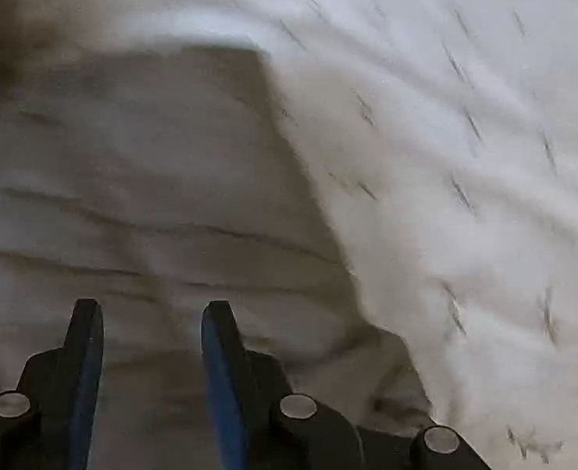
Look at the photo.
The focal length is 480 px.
Tell which is farther away: the point at (114, 459) or the point at (231, 321).
Answer:
point at (114, 459)
For this photo, is the point at (355, 0) or the point at (230, 265) closer to the camera?
Answer:
point at (230, 265)
dist the point at (230, 265) to the point at (114, 459) in centimetres?
Answer:
7.4
